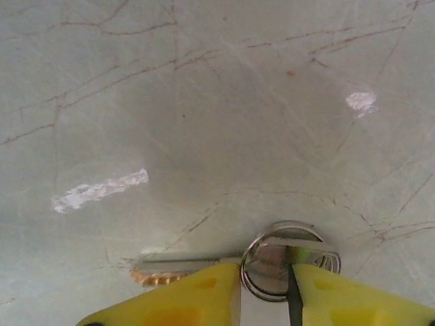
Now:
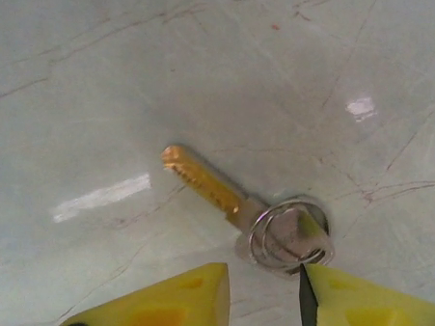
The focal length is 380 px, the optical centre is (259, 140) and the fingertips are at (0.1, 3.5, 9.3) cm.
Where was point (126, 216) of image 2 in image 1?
[134, 255]
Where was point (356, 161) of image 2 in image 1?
[370, 202]
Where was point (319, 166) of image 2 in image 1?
[332, 207]
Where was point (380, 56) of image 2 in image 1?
[398, 101]
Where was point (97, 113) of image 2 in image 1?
[106, 157]
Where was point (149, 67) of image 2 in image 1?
[160, 113]
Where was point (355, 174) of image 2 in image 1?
[368, 214]
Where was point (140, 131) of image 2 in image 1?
[149, 175]
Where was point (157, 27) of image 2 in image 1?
[168, 74]
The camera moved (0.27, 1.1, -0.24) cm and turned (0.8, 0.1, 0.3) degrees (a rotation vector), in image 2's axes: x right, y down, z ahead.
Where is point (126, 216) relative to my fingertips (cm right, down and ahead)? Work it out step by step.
In image 1: (134, 255)
Lens distortion: small
Corrected for the turn = (134, 255) rotated by (-0.8, -0.1, -0.3) degrees = (133, 262)
Parallax in y = 262 - 216 = 46 px
Pixels from centre = 262 - 140 = 122 px
Depth = (focal length × move down - pixels from centre × move ahead) / parallax = (380 × 1.1 - 122 × (-0.24)) / 46 = (418 - (-29.28)) / 46 = 447.28 / 46 = 9.7 cm
Right of the camera = (x - centre x) × depth / focal length = (126 - 259) × 9.7 / 380 = -3.4 cm
Down from the camera = (y - centre y) × depth / focal length = (216 - 140) × 9.7 / 380 = 1.9 cm
Offset = (right, down, depth) - fingertips = (-3.4, 1.9, 9.7) - (0.1, 3.5, 9.3) = (-3.5, -1.6, 0.4) cm
Between the fingers? maybe
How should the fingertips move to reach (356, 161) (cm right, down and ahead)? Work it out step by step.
In image 1: (370, 202)
Lens distortion: small
Corrected for the turn = (370, 202) rotated by (-0.8, -0.1, -0.3) degrees = (370, 207)
Parallax in y = 207 - 161 = 46 px
Pixels from centre = 207 - 140 = 67 px
Depth = (focal length × move down - pixels from centre × move ahead) / parallax = (380 × 1.1 - 67 × (-0.24)) / 46 = (418 - (-16.08)) / 46 = 434.08 / 46 = 9.4 cm
Right of the camera = (x - centre x) × depth / focal length = (356 - 259) × 9.4 / 380 = 2.4 cm
Down from the camera = (y - centre y) × depth / focal length = (161 - 140) × 9.4 / 380 = 0.5 cm
Offset = (right, down, depth) - fingertips = (2.4, 0.5, 9.4) - (0.1, 3.5, 9.3) = (2.3, -3.0, 0.1) cm
Between the fingers? no
